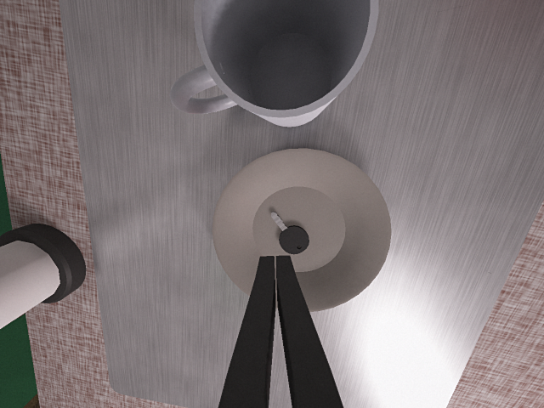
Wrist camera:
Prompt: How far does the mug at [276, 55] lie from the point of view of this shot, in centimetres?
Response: 18.0

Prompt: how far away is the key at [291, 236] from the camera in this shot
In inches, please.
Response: 8.6

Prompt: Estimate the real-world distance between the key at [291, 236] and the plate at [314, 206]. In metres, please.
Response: 0.036

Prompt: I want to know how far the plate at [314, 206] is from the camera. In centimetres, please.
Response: 21.1

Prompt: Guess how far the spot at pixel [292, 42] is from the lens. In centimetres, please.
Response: 17.6

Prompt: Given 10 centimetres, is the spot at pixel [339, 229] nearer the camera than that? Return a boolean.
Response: False

